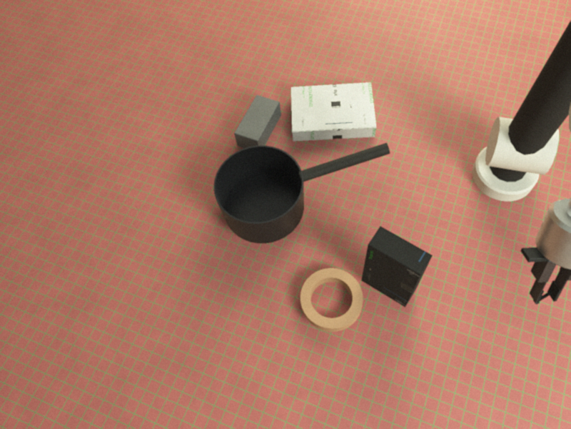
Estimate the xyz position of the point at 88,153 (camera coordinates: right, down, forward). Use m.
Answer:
(-0.437, -0.136, 1.134)

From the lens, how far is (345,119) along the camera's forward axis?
3.559 ft

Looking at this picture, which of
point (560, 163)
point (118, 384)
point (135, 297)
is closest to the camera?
point (118, 384)

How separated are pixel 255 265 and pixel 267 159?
0.22 m

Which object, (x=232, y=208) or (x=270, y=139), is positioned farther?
(x=270, y=139)

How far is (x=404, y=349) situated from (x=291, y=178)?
399mm

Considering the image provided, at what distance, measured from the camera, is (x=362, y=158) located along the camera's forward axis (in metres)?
0.94

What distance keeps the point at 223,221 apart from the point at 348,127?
0.33 metres

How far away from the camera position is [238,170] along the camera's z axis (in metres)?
1.04

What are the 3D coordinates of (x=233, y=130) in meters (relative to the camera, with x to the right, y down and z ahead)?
(-0.115, -0.187, 1.134)

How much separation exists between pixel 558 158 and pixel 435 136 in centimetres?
25.0

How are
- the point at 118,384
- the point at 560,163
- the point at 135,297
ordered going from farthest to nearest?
the point at 560,163
the point at 135,297
the point at 118,384

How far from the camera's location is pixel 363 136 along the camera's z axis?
3.609 feet

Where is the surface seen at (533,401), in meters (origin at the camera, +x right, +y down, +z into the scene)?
(0.410, 0.308, 0.842)

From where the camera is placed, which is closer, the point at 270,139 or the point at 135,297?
the point at 135,297

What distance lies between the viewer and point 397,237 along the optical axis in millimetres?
806

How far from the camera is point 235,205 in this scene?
1.04m

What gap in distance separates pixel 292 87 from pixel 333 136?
14.9 centimetres

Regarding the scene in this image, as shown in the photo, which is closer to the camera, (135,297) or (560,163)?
(135,297)

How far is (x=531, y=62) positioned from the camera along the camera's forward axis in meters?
1.16

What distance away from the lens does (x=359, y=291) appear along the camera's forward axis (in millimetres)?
922

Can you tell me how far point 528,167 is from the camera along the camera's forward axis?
916 mm

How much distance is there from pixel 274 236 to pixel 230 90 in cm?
40.3
